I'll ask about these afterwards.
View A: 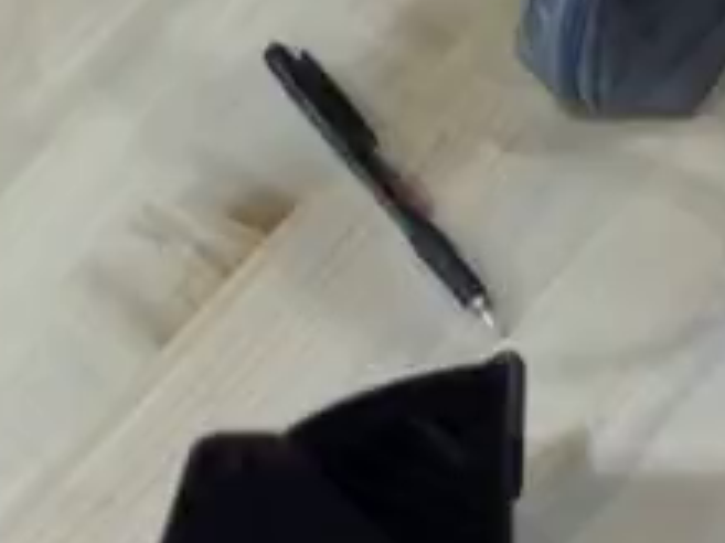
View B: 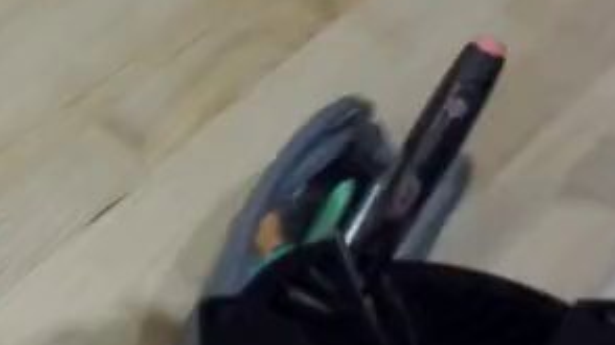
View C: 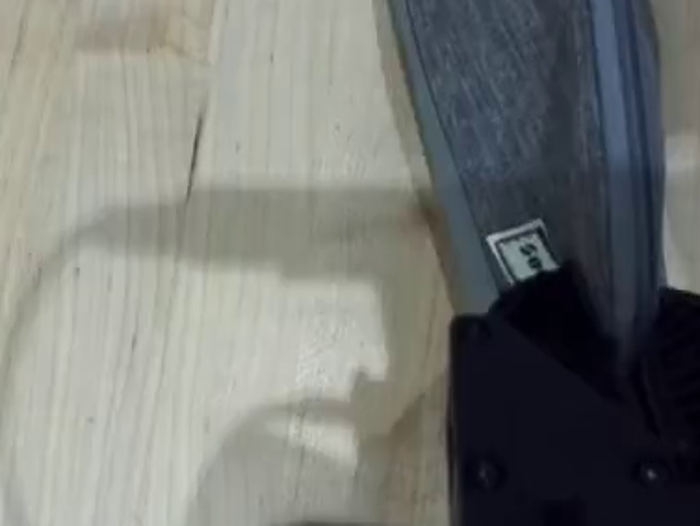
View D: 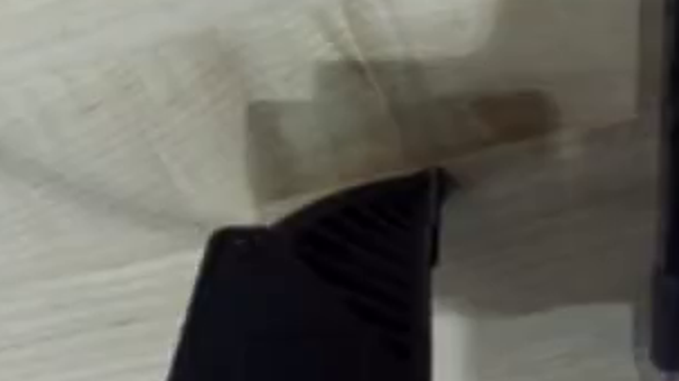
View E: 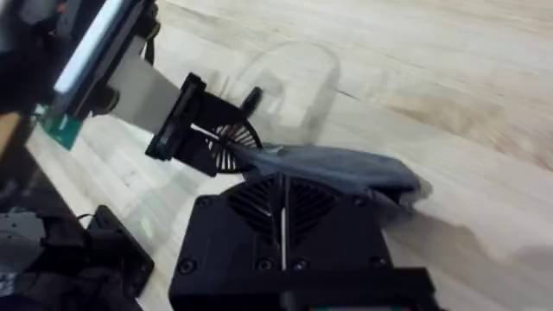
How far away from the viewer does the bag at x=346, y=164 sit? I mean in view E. About 32.9 centimeters
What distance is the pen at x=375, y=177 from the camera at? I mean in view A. About 45.0 centimeters
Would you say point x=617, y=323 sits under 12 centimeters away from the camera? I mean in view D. No
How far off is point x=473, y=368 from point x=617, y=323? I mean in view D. About 4.3 centimeters
